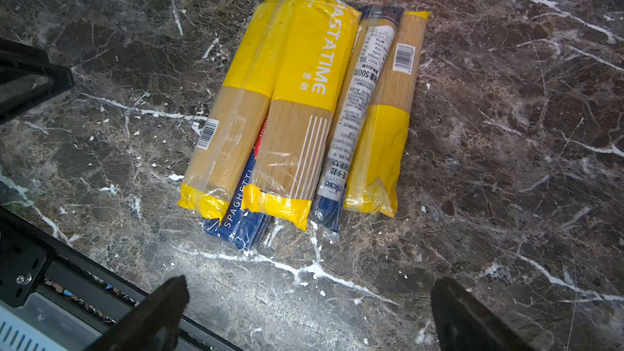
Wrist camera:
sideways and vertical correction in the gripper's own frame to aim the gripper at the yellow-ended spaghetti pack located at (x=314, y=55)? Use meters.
0.012 meters right / 0.048 meters up
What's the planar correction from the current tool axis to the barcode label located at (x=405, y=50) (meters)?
0.129 meters right / 0.049 meters up
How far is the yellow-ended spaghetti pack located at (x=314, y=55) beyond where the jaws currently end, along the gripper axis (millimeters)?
250 millimeters
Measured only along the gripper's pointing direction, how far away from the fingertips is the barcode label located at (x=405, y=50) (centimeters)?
27.5 centimeters
